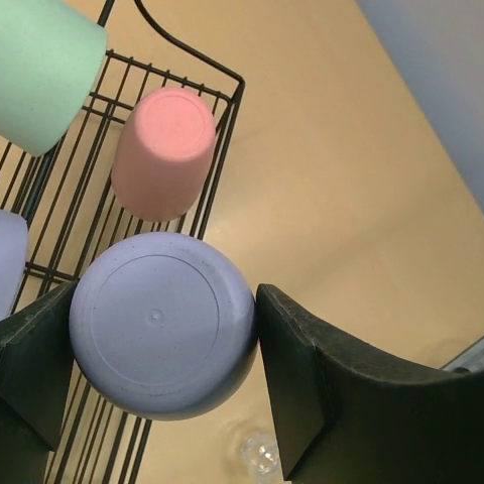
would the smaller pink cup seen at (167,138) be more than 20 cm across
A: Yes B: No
B: No
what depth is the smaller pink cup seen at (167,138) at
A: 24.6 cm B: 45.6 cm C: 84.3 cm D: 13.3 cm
A: 24.6 cm
